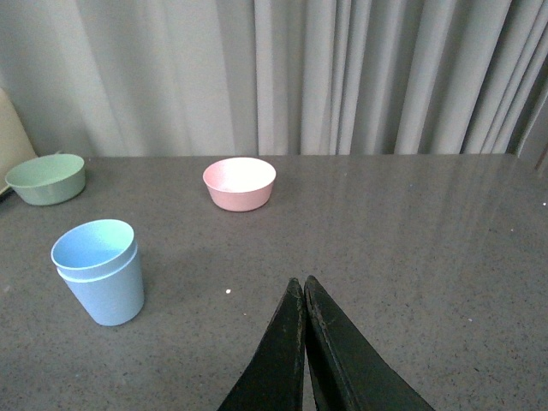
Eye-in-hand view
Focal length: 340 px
What depth would a depth sensor at the camera report for point (509, 284)?
(A) 73 cm
(B) 42 cm
(C) 225 cm
(D) 128 cm
-> B
i need the depth for point (2, 145)
(A) 60 cm
(B) 21 cm
(C) 35 cm
-> A
What's the length of the vector from point (2, 145) to point (481, 218)?
(A) 82 cm
(B) 55 cm
(C) 37 cm
(D) 122 cm
-> A
For the log: distance between point (220, 119) and point (481, 27)?
(A) 32 cm
(B) 50 cm
-> B
30 cm: is point (220, 119) farther than that from the camera?
(A) No
(B) Yes
-> B
distance from camera to point (392, 331)?
(A) 36 cm
(B) 21 cm
(C) 61 cm
(D) 13 cm
-> A
Point (430, 93) and point (509, 284): distance?
(A) 8 cm
(B) 24 cm
(C) 40 cm
(D) 14 cm
-> C
